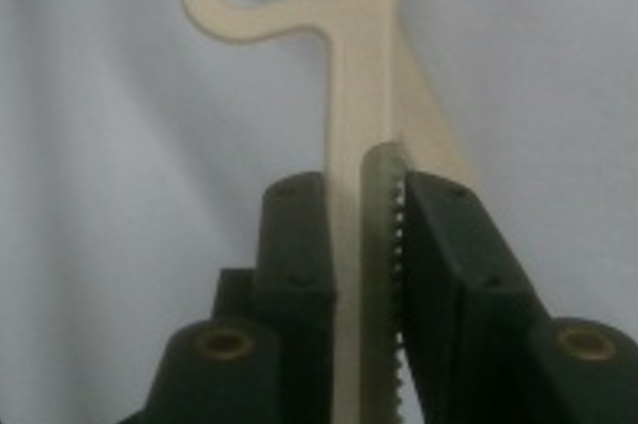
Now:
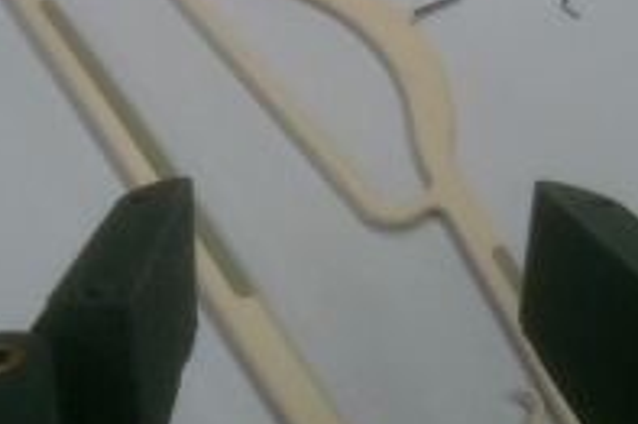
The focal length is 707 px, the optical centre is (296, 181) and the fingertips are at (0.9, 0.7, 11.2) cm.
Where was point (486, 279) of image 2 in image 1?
out of view
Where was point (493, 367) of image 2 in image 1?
out of view
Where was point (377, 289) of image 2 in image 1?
[553, 37]
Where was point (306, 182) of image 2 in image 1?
out of view
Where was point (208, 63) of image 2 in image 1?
out of view
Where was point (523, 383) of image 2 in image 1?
out of view
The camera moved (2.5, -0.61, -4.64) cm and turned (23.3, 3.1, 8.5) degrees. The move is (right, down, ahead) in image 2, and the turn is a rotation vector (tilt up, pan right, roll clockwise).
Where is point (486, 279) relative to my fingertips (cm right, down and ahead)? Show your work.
Match in image 1: out of view, so can't triangulate
Depth ≈ 21.7 cm
Right of the camera = (x - centre x) * depth / focal length = (486 - 296) * 21.7 / 707 = 5.8 cm
Down from the camera = (y - centre y) * depth / focal length = (279 - 181) * 21.7 / 707 = 3.0 cm
Offset = (right, down, depth) - fingertips = (5.8, 3.0, 21.7) - (0.9, 0.7, 11.2) = (4.9, 2.3, 10.5) cm
Would closing now pinch that exact spot? no
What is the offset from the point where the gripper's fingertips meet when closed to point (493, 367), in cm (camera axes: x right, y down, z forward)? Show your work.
Match in image 1: out of view, so can't triangulate
Depth ≈ 20.3 cm
Right of the camera = (x - centre x) * depth / focal length = (493 - 296) * 20.3 / 707 = 5.7 cm
Down from the camera = (y - centre y) * depth / focal length = (367 - 181) * 20.3 / 707 = 5.3 cm
Offset = (right, down, depth) - fingertips = (5.7, 5.3, 20.3) - (0.9, 0.7, 11.2) = (4.8, 4.6, 9.1) cm
Would closing now pinch that exact spot? no
